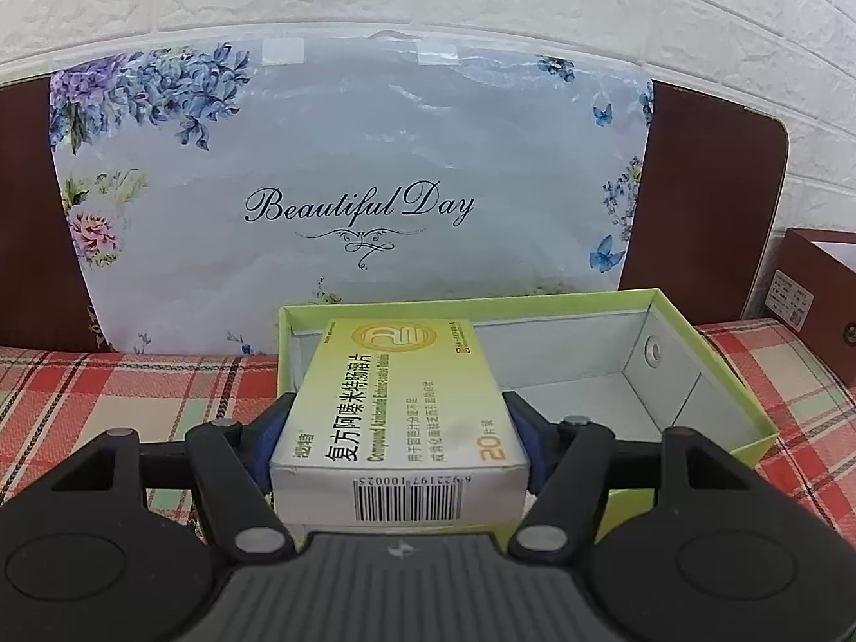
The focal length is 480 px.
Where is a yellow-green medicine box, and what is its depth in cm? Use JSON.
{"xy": [401, 396], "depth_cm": 13.2}
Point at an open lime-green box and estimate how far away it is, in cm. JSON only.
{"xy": [673, 376], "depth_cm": 30.7}
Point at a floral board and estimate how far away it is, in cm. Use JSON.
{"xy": [343, 184], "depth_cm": 33.9}
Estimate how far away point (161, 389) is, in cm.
34.4
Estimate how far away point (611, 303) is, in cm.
32.8
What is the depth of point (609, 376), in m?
0.37
